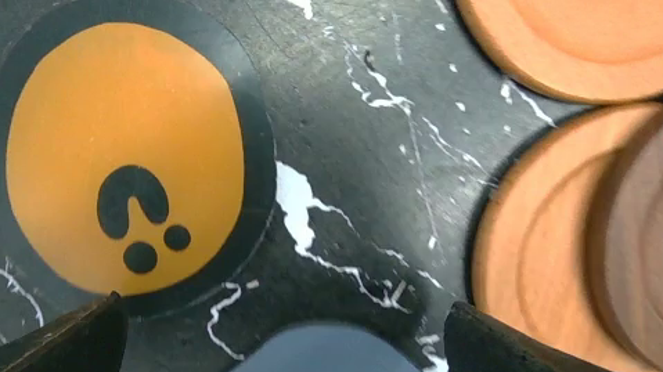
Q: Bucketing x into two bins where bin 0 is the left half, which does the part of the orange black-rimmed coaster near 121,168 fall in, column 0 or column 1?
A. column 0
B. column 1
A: A
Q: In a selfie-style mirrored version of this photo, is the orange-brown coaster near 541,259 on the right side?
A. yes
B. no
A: B
